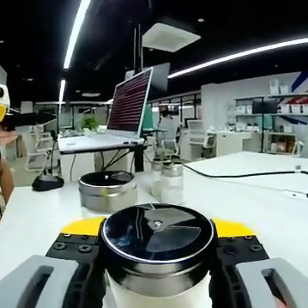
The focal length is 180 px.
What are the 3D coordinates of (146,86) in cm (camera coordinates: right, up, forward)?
(-2.6, 22.1, 56.4)

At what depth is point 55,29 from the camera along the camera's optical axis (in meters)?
2.310

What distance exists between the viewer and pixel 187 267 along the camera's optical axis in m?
0.065

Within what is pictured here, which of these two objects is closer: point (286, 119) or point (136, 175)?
point (136, 175)

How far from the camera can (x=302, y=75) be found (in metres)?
3.370

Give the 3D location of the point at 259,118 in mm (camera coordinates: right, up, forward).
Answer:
(2835, 921, 4205)

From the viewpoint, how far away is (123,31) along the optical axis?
0.521 m

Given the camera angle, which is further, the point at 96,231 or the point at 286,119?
the point at 286,119

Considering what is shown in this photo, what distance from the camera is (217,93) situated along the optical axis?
4.981m

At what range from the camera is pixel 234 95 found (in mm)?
4713

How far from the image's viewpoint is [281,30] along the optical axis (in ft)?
7.142

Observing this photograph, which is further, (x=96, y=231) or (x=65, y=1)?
(x=65, y=1)

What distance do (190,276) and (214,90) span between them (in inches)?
221.60

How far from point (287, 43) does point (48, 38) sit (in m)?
4.596

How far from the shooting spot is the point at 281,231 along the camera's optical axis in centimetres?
22.0

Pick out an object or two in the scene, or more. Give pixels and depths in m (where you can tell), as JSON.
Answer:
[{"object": "seasoning bottle", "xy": [157, 277], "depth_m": 0.064}, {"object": "black cable", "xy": [255, 175]}, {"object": "laptop", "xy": [118, 109], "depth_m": 0.746}]

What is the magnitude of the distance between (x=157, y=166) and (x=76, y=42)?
364.0cm

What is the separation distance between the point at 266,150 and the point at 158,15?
13.654 feet
